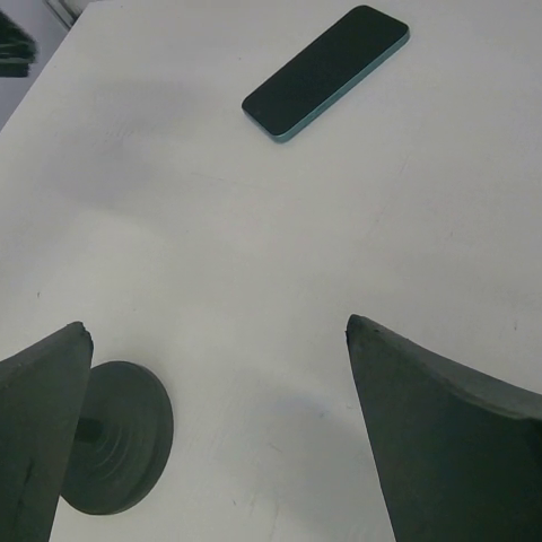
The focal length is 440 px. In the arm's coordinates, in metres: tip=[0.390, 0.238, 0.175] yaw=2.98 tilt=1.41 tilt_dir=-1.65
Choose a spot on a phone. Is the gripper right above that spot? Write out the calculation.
Phone: at (366, 36)
Spot straight below the gripper: (338, 416)
Offset right in the image ≈ 0.069 m
Offset up in the image ≈ 0.313 m
Image right, in the arm's axes = (cos(yaw), sin(yaw)) = (cos(2.98), sin(2.98)) = (-0.987, 0.161)
Image up, in the arm's axes = (-sin(yaw), cos(yaw)) = (-0.161, -0.987)
Move = offset right × image right + offset up × image up = 0.069 × (-0.987, 0.161) + 0.313 × (-0.161, -0.987) = (-0.118, -0.298) m
Goal = tip + move = (0.390, 0.238) + (-0.118, -0.298) = (0.272, -0.060) m
Length of the move = √((-0.118)² + (-0.298)²) = 0.321 m
Lined up (within 0.02 m)? 0.321 ≥ 0.02, so no
